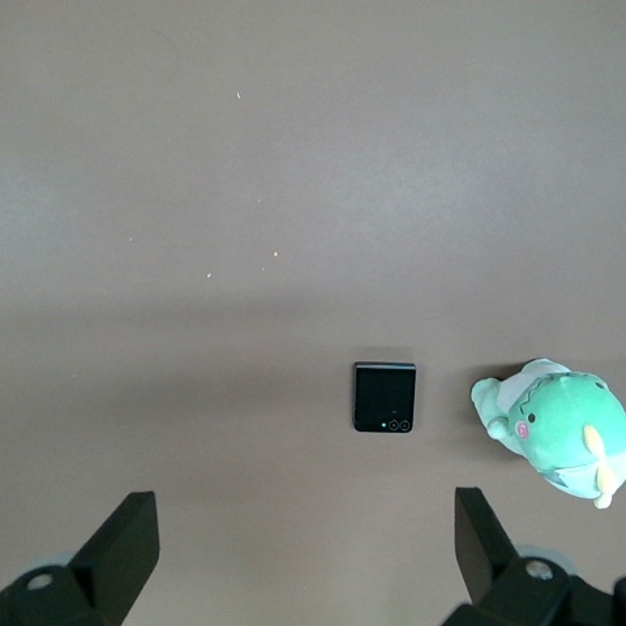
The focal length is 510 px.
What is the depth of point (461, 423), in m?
0.611
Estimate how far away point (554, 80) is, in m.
0.549
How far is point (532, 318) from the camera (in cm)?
59.0
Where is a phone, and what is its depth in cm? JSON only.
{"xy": [384, 397], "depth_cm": 59.4}
